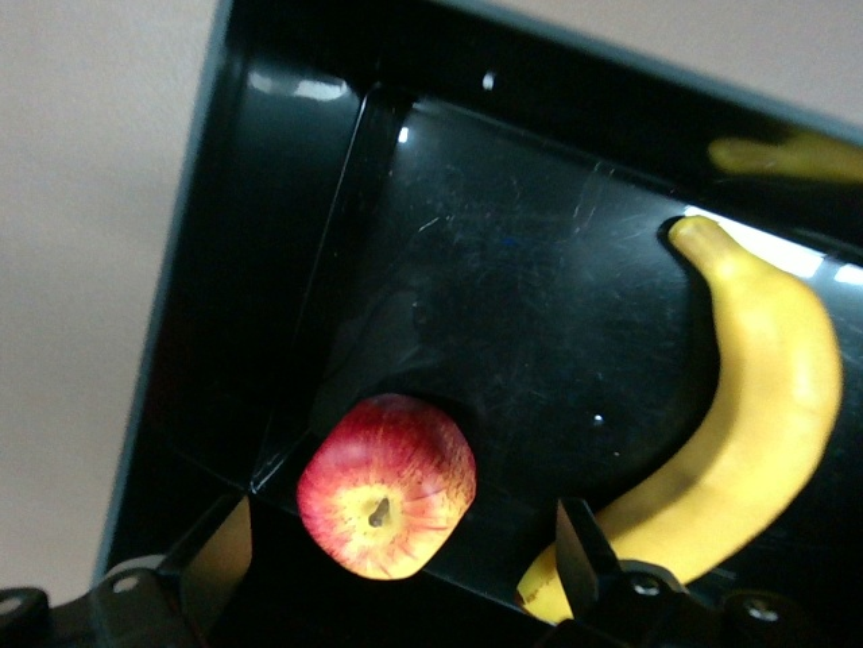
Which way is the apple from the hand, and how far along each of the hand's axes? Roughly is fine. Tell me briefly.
Shift 1 cm to the left, 0 cm up and 3 cm forward.
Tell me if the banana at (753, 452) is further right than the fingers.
yes
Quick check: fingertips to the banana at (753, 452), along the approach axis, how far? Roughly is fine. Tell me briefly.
About 3 cm.
